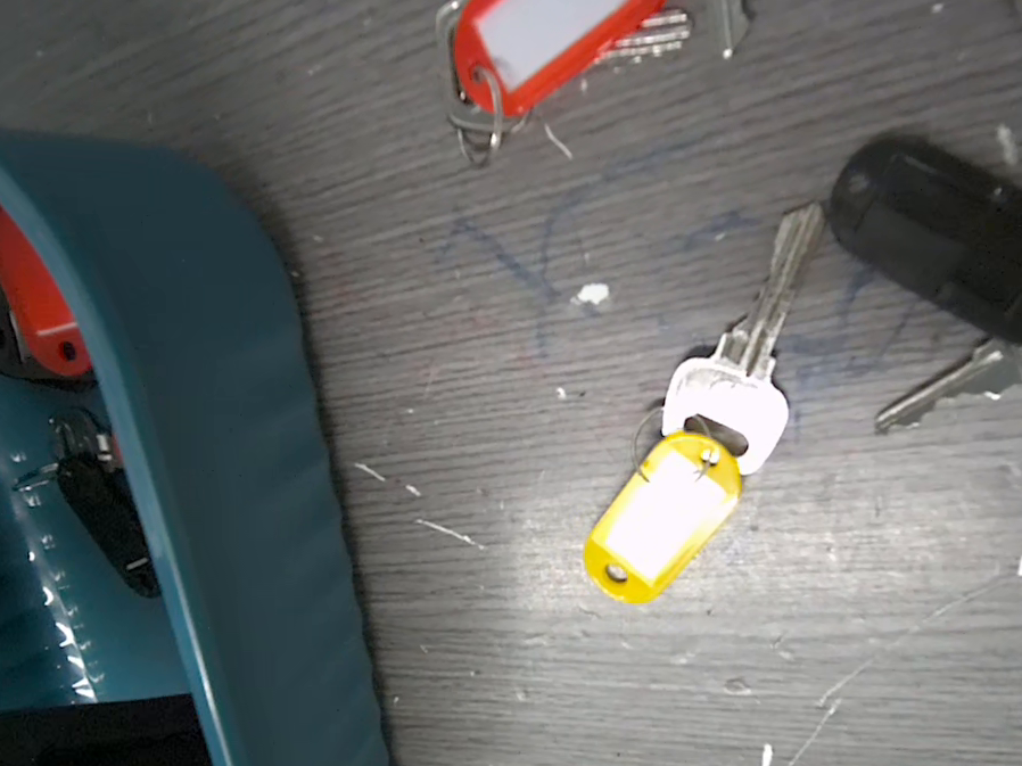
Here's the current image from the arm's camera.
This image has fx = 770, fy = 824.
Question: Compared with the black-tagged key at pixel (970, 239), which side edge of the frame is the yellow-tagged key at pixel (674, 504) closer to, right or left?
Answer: left

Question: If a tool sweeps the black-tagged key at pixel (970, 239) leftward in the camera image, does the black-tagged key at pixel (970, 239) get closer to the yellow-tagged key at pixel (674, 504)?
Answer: yes

